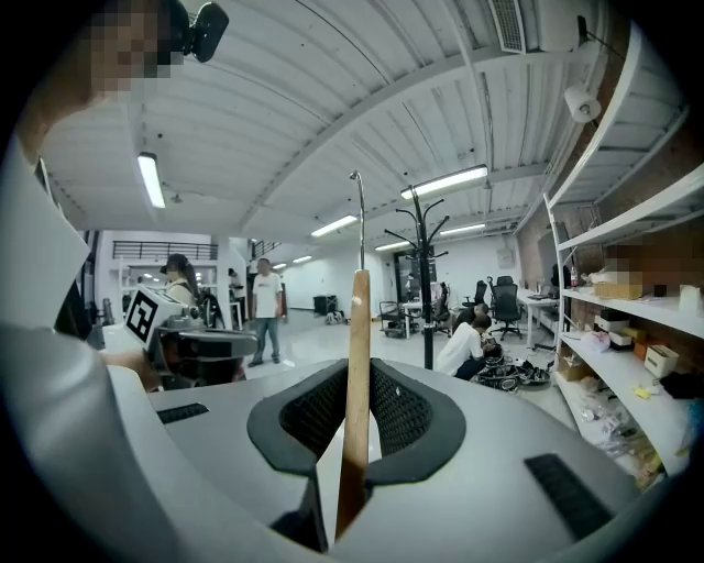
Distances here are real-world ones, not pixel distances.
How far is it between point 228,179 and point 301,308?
486.9cm

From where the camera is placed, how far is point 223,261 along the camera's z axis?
10.507 ft

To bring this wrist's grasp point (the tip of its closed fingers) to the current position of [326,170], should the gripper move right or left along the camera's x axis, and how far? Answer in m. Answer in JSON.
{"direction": "left", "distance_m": 0.476}

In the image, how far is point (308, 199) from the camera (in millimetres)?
2847

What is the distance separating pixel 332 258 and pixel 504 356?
17.253 feet

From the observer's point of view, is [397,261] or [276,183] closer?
[276,183]

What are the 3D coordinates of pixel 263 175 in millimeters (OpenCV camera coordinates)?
(-1416, -1546, 2003)

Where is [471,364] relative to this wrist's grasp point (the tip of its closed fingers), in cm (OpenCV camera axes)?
(112.6, 79.3, 127.3)

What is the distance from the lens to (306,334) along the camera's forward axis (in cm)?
438.3

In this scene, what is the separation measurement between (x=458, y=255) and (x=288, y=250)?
5.824m

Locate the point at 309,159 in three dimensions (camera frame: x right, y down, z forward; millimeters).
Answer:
(-574, -1382, 1618)

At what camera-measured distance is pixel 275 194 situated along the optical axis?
219.0cm

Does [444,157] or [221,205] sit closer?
[444,157]

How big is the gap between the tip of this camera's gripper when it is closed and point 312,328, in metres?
5.431

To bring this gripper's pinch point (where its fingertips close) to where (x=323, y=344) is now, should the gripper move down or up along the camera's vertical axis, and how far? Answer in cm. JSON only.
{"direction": "down", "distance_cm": 140.6}

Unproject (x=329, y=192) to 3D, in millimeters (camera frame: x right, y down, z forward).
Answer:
(-532, -1539, 2698)

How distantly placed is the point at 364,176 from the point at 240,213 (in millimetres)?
2722

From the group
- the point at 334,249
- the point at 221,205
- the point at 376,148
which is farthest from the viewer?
the point at 334,249

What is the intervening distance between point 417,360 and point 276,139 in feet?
11.650

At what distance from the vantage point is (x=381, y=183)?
2518 millimetres

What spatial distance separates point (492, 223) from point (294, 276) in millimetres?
6992

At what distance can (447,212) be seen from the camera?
376.0cm

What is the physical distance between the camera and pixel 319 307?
5.860 m

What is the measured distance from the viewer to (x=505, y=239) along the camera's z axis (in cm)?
429.1

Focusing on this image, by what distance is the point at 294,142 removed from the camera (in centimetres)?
152.6

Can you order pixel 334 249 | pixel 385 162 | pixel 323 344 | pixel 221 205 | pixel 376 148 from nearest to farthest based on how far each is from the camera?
1. pixel 376 148
2. pixel 385 162
3. pixel 221 205
4. pixel 323 344
5. pixel 334 249

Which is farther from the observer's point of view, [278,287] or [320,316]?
[320,316]
